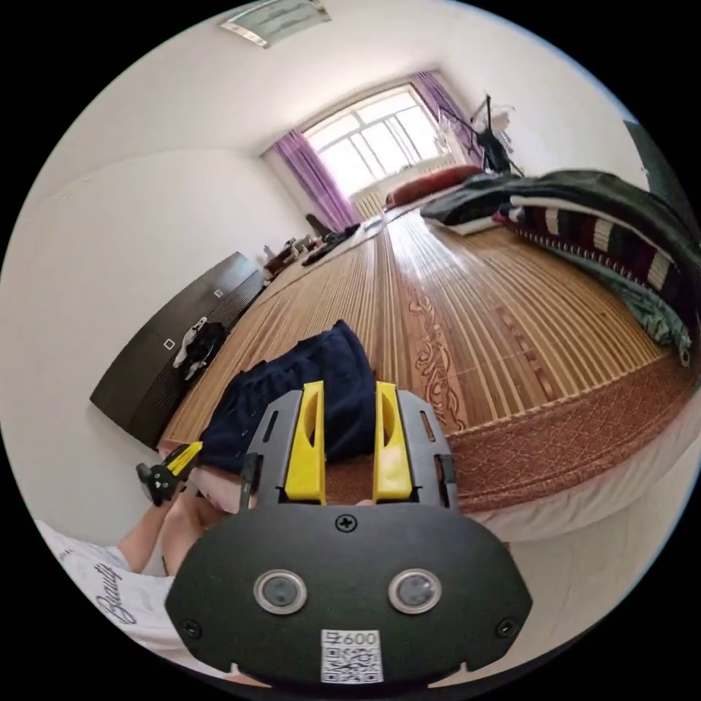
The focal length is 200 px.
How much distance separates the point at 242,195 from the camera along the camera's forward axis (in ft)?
7.97

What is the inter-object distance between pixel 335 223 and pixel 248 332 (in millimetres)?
3908

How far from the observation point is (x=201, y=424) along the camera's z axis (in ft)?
2.23

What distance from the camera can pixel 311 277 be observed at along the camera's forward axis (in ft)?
3.84

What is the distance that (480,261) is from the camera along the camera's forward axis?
0.35 meters

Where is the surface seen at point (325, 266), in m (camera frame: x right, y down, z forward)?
(-0.153, -0.572, 1.182)

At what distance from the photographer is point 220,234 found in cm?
208.2

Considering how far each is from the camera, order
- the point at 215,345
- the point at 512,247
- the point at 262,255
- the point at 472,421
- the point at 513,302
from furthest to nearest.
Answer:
the point at 262,255 → the point at 215,345 → the point at 512,247 → the point at 513,302 → the point at 472,421

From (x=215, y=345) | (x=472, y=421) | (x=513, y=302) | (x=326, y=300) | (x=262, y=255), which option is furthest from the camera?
(x=262, y=255)

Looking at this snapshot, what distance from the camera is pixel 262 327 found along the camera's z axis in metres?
1.03

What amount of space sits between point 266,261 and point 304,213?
2057mm

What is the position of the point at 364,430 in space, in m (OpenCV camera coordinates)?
(0.020, 0.098, 0.272)

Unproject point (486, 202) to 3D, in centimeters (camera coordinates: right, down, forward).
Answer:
(40.1, -45.9, 41.3)

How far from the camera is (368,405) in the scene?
295 mm

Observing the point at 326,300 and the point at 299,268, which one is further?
the point at 299,268

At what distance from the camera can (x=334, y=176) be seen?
10.799ft

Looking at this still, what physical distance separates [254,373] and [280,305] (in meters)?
0.58

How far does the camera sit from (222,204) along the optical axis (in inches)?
82.95

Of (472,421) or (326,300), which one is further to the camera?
(326,300)

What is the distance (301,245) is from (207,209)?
1499 millimetres

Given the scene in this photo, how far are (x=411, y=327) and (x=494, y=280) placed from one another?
17.3 cm

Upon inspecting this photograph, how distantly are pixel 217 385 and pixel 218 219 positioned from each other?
2.61 meters

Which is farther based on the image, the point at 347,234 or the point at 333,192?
the point at 333,192
